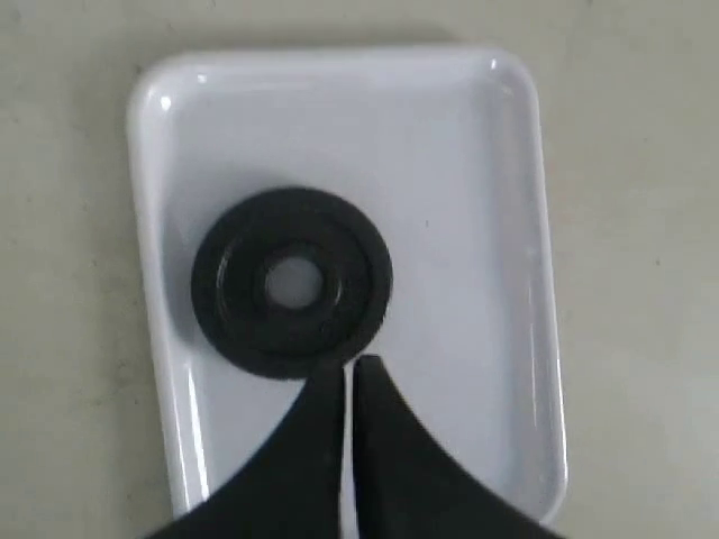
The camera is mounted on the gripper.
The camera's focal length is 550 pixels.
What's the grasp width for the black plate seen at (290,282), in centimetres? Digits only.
8.8

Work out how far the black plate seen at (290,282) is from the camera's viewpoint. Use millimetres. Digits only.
256

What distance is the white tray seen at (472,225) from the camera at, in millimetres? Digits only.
279

